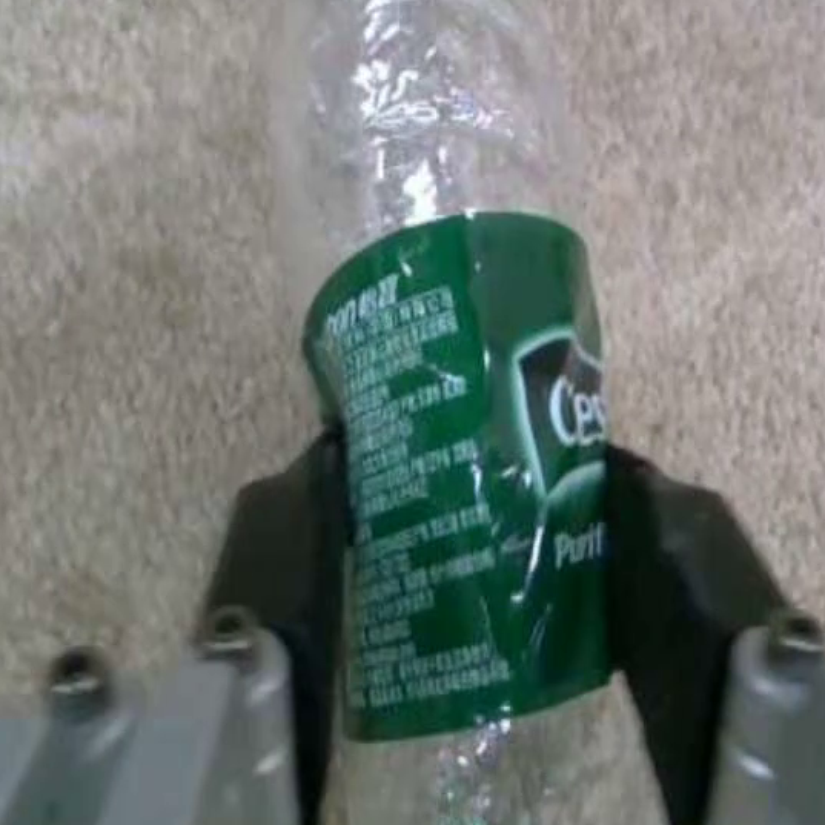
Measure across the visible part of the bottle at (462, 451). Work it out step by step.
Real span ≈ 4.3 cm
Endpoints: (348, 468), (604, 431)
Apparent span = √((604 - 348)² + (468 - 431)²) = 259 px
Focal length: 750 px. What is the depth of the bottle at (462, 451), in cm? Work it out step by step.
Distance = focal length · real span / apparent span = 750 · 4.3 / 259 = 12.5 cm
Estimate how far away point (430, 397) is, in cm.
11.8
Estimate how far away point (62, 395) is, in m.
0.154
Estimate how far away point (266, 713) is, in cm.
8.4
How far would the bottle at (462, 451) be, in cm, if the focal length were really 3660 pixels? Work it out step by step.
Distance = focal length · real span / apparent span = 3660 · 4.3 / 259 = 60.8 cm
